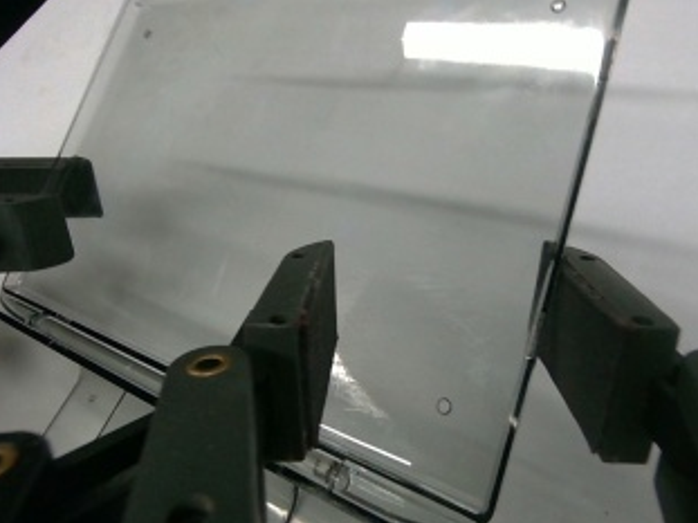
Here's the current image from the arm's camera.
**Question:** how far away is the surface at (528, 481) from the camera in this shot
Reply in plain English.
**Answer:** By my estimate, the surface at (528, 481) is 0.12 m from the camera.

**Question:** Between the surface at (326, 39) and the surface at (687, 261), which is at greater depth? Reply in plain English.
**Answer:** For the surface at (326, 39) versus the surface at (687, 261), the deeper object is the surface at (326, 39).

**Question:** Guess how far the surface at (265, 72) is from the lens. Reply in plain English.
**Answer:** By my estimate, the surface at (265, 72) is 0.27 m from the camera.

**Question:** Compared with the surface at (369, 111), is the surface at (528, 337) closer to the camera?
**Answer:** Yep.

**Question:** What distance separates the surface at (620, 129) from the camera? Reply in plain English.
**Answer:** The camera sees the surface at (620, 129) at a depth of 0.16 m.

